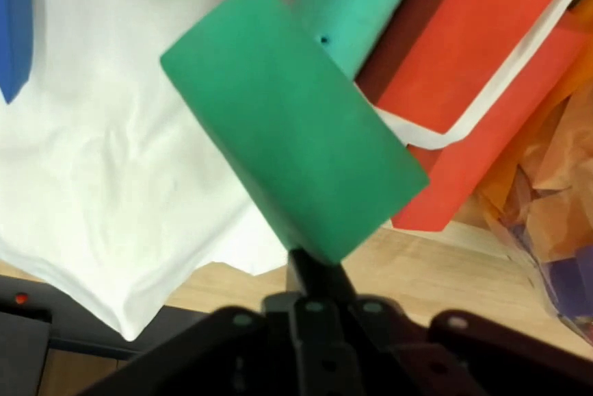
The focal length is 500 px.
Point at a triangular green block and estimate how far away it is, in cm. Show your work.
Position in the image: (294, 119)
Edges: (200, 20), (373, 232)
Span in pixels = sqrt((373 - 200)^2 + (232 - 20)^2) = 274 px
Real span: about 7.7 cm
Distance from the camera = focal length * real span / span in pixels = 500 * 7.7 / 274 = 14.1 cm
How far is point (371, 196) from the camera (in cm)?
14.3
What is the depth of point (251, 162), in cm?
14.4
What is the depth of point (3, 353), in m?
2.085
